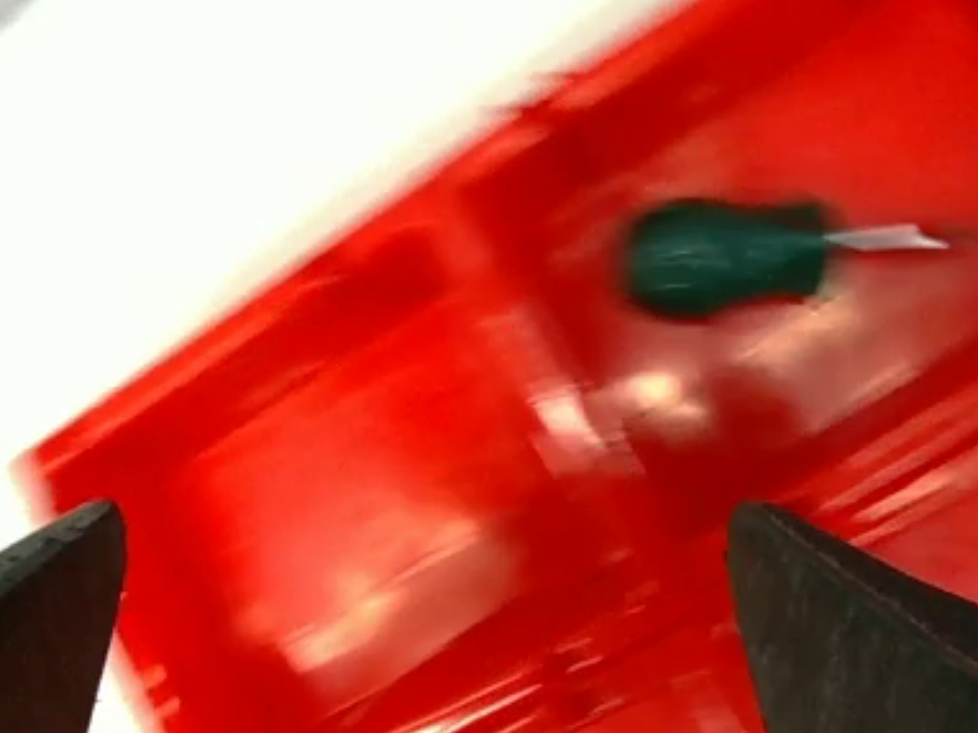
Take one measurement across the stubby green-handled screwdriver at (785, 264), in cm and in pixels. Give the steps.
True size ≈ 3.0 cm
Edge pixels: (785, 203), (785, 301)
Size in pixels = 301 - 203 = 98 px
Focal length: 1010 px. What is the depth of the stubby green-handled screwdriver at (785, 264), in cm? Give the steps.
Distance = focal length · true size / size in pixels = 1010 · 3.0 / 98 = 30.9 cm
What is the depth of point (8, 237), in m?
0.38
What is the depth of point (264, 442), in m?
0.34
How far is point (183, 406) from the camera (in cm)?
28.2
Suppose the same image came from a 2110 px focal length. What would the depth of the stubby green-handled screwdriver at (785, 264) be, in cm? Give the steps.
Distance = focal length · true size / size in pixels = 2110 · 3.0 / 98 = 64.6 cm
